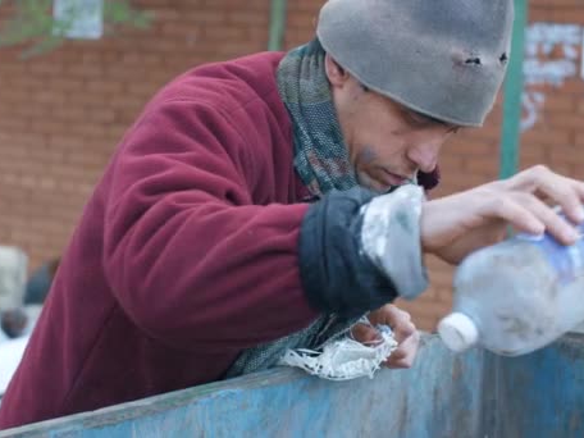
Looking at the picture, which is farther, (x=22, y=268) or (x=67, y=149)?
(x=67, y=149)

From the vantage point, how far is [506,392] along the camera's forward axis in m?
2.63

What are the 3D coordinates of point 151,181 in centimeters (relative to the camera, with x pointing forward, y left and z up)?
(152, 18, 5)

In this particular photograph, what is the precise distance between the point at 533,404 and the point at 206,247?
1367mm

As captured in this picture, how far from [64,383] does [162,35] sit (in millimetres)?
4301

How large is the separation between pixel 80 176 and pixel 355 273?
5029 mm

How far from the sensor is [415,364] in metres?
2.42

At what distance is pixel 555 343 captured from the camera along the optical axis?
2.56 m

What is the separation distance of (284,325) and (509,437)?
1.27 metres

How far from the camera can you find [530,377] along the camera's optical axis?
2.60 meters

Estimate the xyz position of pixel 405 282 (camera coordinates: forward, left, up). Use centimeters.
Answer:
(143, -14, -8)

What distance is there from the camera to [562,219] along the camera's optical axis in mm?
1424

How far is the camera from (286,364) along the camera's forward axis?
2053 mm

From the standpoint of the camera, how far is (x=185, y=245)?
145 centimetres

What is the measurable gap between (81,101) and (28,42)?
0.47m

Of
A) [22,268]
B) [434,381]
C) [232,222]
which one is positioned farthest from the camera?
[22,268]

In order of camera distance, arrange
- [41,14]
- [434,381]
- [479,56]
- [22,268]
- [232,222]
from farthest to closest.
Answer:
1. [41,14]
2. [22,268]
3. [434,381]
4. [479,56]
5. [232,222]

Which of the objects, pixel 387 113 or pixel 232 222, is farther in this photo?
pixel 387 113

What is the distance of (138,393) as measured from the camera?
190 cm

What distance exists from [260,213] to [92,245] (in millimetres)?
412

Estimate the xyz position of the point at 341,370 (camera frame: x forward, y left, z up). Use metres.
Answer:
(2.08, -0.09, -0.27)

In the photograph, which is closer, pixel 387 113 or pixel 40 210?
pixel 387 113

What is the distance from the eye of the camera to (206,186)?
1.54 metres
